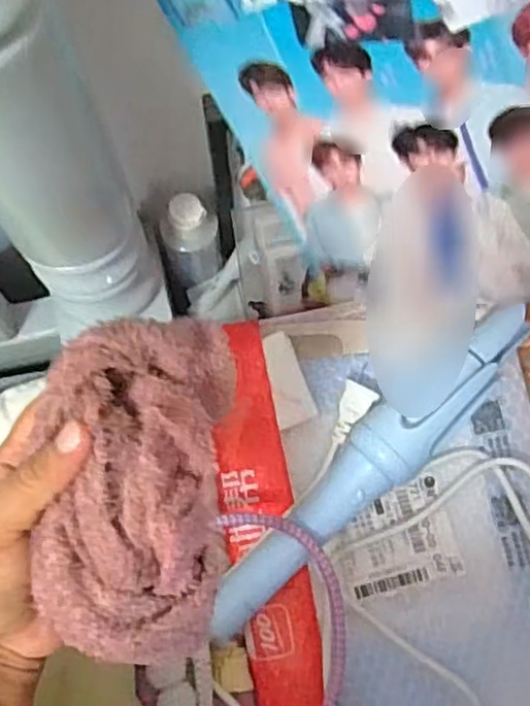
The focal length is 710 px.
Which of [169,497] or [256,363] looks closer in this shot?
[169,497]

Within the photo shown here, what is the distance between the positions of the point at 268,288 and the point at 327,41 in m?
0.22

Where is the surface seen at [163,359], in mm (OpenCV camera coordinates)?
(-44, 3, 310)

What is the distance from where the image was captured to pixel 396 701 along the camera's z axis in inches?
19.04

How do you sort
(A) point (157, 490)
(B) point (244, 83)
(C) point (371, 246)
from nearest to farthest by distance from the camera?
1. (A) point (157, 490)
2. (B) point (244, 83)
3. (C) point (371, 246)

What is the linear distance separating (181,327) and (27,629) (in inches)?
5.90

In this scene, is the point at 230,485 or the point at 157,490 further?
the point at 230,485

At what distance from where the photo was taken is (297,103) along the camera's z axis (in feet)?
1.22

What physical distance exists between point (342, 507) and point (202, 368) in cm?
19.9

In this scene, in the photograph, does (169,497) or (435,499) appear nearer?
(169,497)

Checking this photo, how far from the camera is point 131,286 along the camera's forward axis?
483 mm

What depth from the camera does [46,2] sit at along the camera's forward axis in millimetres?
270

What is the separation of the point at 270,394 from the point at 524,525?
7.85 inches

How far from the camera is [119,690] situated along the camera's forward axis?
1.421 feet

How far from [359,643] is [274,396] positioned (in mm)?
182

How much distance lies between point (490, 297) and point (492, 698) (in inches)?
10.58

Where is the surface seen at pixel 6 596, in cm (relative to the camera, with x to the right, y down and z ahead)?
(-10.7, 10.1, 28.7)

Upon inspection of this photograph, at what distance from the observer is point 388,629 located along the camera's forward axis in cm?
49.1

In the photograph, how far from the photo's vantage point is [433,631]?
0.49m

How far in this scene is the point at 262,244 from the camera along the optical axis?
19.74 inches

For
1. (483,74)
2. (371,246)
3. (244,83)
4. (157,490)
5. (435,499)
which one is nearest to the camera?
(157,490)

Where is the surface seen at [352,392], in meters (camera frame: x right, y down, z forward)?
(0.062, 0.029, 0.516)

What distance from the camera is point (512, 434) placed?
515 mm
